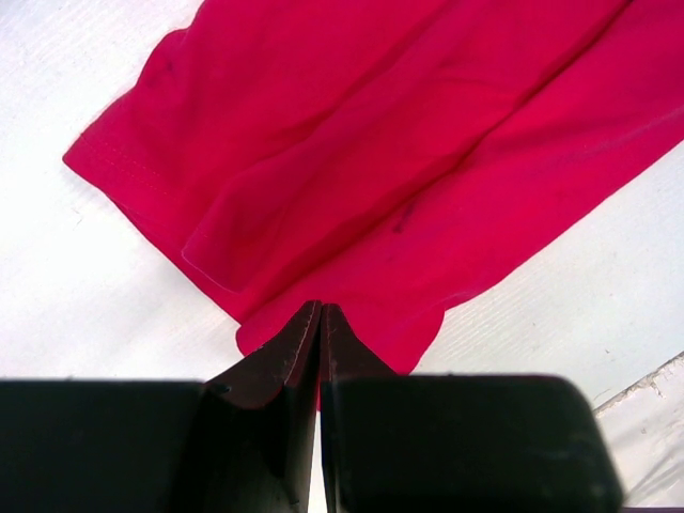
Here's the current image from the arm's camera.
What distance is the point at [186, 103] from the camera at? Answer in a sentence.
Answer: I'd say 7.6 inches.
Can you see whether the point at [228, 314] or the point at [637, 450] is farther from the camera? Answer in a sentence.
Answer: The point at [637, 450], it's more distant.
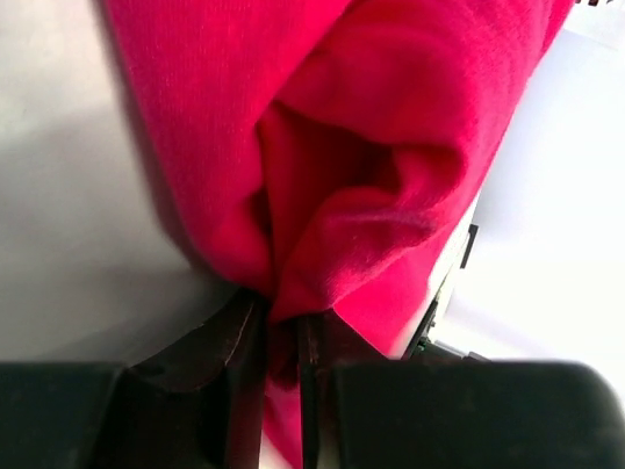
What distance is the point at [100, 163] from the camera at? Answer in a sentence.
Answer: I'd say 3.0 inches.
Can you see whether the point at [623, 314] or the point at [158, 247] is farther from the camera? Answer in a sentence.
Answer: The point at [623, 314], it's more distant.
